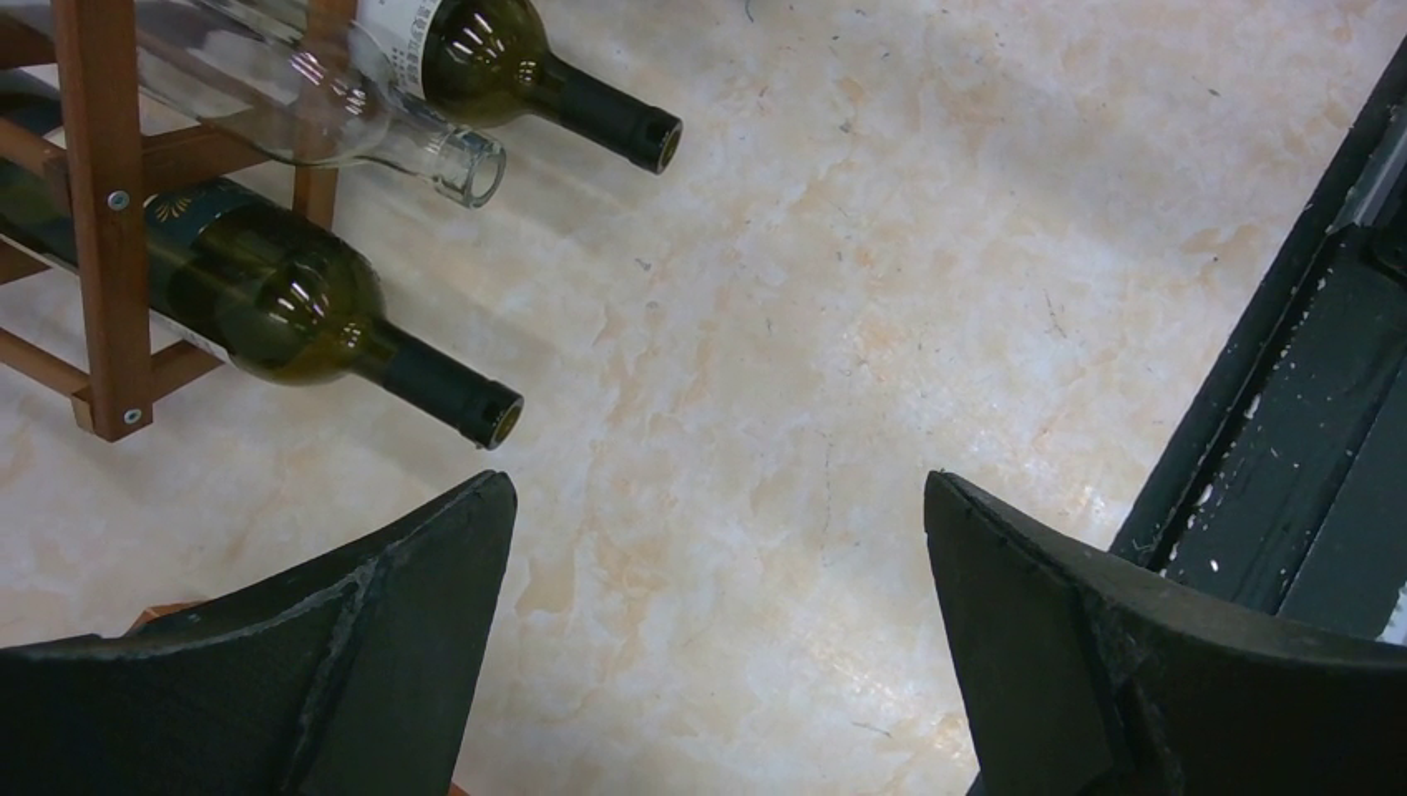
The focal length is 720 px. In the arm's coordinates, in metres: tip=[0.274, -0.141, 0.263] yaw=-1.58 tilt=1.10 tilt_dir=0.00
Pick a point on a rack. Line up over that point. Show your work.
Rack: at (120, 165)
Going straight down, the gripper lands at: (722, 536)
Error right in the picture ≈ -0.212 m
Error up in the picture ≈ 0.121 m
Picture right, in the arm's axes = (cos(yaw), sin(yaw)) = (cos(-1.58), sin(-1.58)) = (-0.009, -1.000)
Picture up, in the arm's axes = (-sin(yaw), cos(yaw)) = (1.000, -0.009)
Move = error right * picture right + error up * picture up = -0.212 * (-0.009, -1.000) + 0.121 * (1.000, -0.009) = (0.123, 0.211) m
Target = tip + move = (0.274, -0.141) + (0.123, 0.211) = (0.397, 0.070) m
Length of the move = sqrt(0.123^2 + 0.211^2) = 0.244 m
Already lined up (within 0.02 m)? 0.244 >= 0.02, so no
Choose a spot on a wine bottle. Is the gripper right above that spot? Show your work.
Wine bottle: at (266, 291)
Going straight down, the gripper lands at: (722, 536)
Error right in the picture ≈ -0.194 m
Error up in the picture ≈ 0.097 m
Picture right, in the arm's axes = (cos(yaw), sin(yaw)) = (cos(-1.58), sin(-1.58)) = (-0.009, -1.000)
Picture up, in the arm's axes = (-sin(yaw), cos(yaw)) = (1.000, -0.009)
Move = error right * picture right + error up * picture up = -0.194 * (-0.009, -1.000) + 0.097 * (1.000, -0.009) = (0.099, 0.193) m
Target = tip + move = (0.274, -0.141) + (0.099, 0.193) = (0.373, 0.052) m
Length of the move = sqrt(0.099^2 + 0.193^2) = 0.217 m
Lined up (within 0.02 m)? 0.217 >= 0.02, so no
